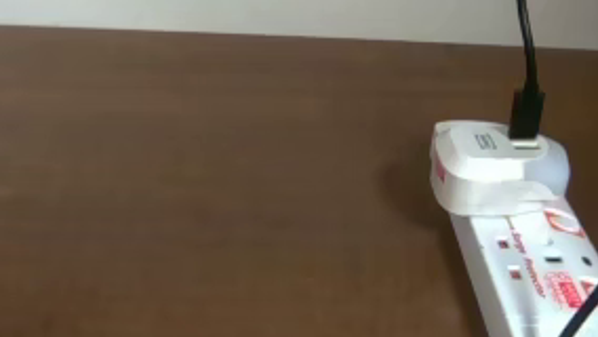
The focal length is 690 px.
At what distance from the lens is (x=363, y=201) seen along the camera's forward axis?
1.377 feet

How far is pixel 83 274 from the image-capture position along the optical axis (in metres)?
0.35

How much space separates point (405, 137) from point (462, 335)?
0.590 feet

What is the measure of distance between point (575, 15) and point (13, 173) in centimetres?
48.5

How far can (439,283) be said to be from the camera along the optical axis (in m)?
0.36

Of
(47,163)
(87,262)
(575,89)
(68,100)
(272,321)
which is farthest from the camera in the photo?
(575,89)

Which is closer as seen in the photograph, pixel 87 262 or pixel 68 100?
pixel 87 262

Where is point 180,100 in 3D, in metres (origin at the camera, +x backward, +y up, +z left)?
(-0.509, 0.052, 0.089)

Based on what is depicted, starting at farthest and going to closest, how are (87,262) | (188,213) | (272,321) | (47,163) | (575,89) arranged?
(575,89) → (47,163) → (188,213) → (87,262) → (272,321)

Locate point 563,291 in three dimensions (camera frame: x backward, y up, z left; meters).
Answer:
(-0.321, -0.056, -0.122)

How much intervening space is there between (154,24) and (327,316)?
35.9 cm

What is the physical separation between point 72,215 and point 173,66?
20.3cm

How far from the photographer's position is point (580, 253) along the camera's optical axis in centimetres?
34.4

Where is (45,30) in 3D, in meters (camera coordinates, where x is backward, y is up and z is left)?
(-0.596, 0.123, 0.225)

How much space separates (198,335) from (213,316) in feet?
0.04

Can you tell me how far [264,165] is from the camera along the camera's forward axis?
444 mm

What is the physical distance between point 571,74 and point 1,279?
1.561 ft

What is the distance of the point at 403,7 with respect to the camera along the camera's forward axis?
1.958 ft

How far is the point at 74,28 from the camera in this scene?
60.3cm

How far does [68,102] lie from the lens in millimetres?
496

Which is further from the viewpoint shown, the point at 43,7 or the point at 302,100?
the point at 43,7

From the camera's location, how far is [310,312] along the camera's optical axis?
13.41 inches

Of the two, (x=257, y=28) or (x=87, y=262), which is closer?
(x=87, y=262)
